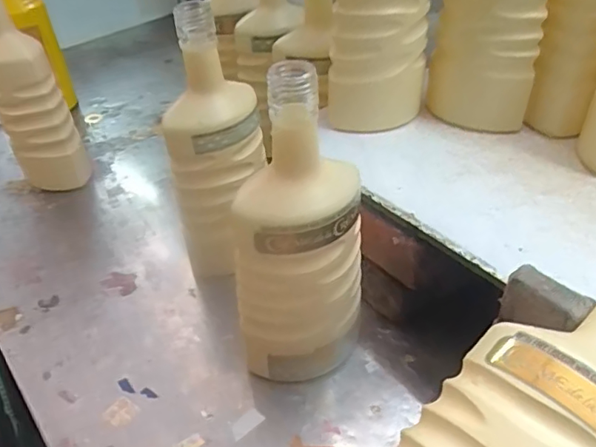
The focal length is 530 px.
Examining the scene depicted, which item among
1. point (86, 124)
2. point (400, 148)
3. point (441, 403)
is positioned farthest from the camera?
point (86, 124)

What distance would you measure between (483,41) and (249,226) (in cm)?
27.4

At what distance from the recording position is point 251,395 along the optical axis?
433mm

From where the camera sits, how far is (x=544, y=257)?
0.369 metres

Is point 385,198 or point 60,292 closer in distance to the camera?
point 385,198

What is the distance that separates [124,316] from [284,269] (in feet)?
0.708

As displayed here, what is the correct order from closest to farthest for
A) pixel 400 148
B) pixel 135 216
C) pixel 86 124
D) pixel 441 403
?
pixel 441 403, pixel 400 148, pixel 135 216, pixel 86 124

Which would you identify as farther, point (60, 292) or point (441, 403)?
point (60, 292)

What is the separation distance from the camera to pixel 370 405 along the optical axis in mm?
422

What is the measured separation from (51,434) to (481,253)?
0.356 meters

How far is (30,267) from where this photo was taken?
0.553 metres

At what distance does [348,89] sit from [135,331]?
0.971ft

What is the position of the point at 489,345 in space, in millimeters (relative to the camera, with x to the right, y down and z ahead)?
(101, 65, 281)

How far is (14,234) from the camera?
0.598 metres

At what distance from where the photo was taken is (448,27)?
484 millimetres

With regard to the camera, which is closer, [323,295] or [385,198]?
[323,295]

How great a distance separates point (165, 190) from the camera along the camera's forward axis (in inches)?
25.79

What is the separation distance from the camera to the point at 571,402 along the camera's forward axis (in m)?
0.243

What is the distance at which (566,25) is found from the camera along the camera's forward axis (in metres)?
0.439

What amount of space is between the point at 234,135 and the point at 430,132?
18.7cm

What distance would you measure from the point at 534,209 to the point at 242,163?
24.3 cm

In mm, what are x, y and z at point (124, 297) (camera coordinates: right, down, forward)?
(-172, 73, 523)

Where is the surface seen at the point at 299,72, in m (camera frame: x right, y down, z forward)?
(0.001, -0.088, 0.310)
